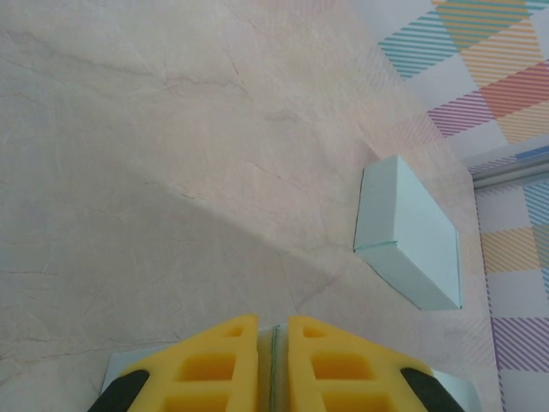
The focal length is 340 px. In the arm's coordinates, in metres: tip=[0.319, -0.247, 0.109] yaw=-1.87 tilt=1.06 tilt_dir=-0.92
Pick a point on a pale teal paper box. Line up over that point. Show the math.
Pale teal paper box: at (407, 238)
Going straight down, the gripper lands at: (121, 331)
Error right in the picture ~ 0.229 m
Error up in the picture ~ 0.076 m
Picture right, in the arm's axes = (cos(yaw), sin(yaw)) = (cos(-1.87), sin(-1.87)) = (-0.295, -0.956)
Picture up, in the arm's axes = (-sin(yaw), cos(yaw)) = (0.956, -0.295)
Move = error right * picture right + error up * picture up = 0.229 * (-0.295, -0.956) + 0.076 * (0.956, -0.295) = (0.005, -0.241) m
Goal = tip + move = (0.319, -0.247) + (0.005, -0.241) = (0.324, -0.488) m
Length of the move = sqrt(0.005**2 + (-0.241)**2) = 0.241 m
Lined up already (within 0.02 m)? 0.241 >= 0.02, so no
